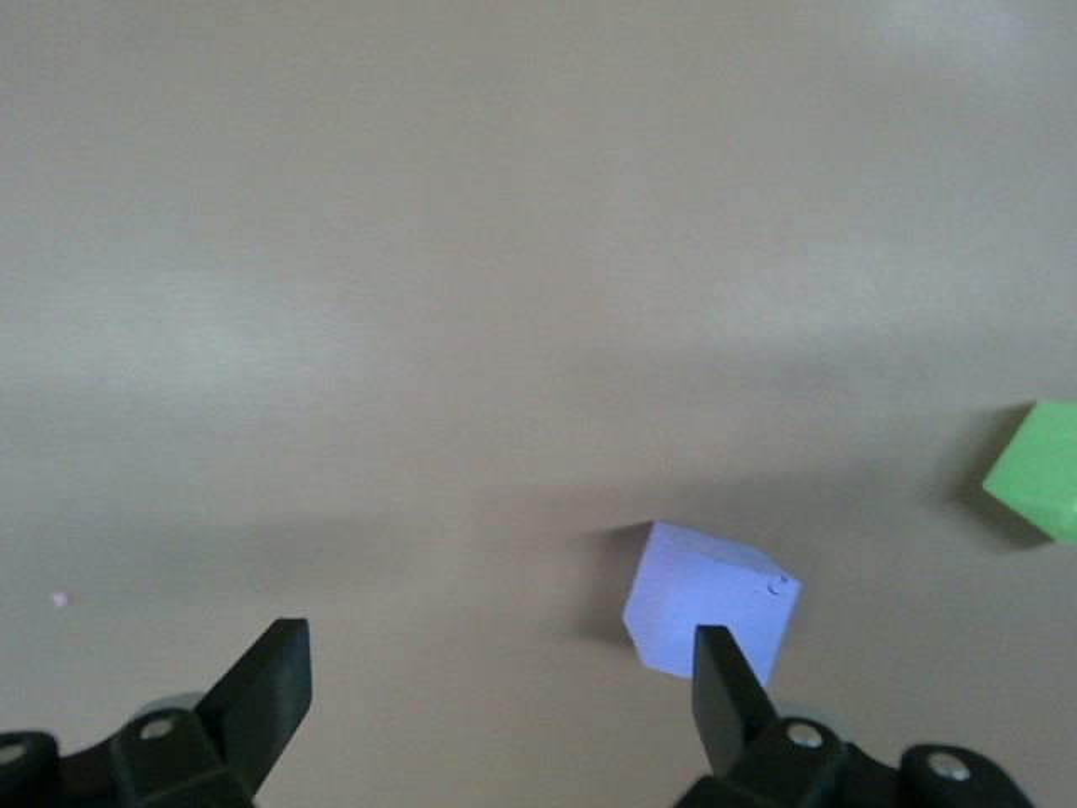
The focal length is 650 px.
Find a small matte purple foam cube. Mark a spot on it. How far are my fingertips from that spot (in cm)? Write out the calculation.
Where the fingertips would meet: pixel (502, 657), depth: about 16.4 cm
Small matte purple foam cube: pixel (697, 579), depth: about 30.7 cm
Ahead = object depth - fingertip depth = 30.7 - 16.4 = 14.3 cm
Right of the fingertips: about 8.3 cm
Down from the fingertips: about 1.7 cm
Total distance = sqrt(ahead^2 + right^2 + down^2) = sqrt(14.3^2 + 8.3^2 + 1.7^2) = 16.6 cm
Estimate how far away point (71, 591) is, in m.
0.344
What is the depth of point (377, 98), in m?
0.333
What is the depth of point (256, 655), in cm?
13.0
